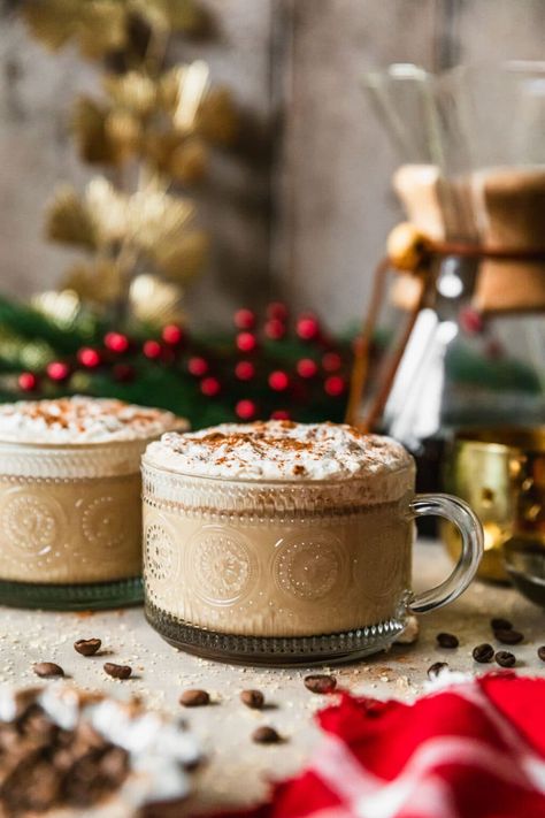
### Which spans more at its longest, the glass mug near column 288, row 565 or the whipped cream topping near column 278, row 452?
glass mug

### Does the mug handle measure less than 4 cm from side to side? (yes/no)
Yes.

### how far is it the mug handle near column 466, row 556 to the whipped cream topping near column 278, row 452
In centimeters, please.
7.9

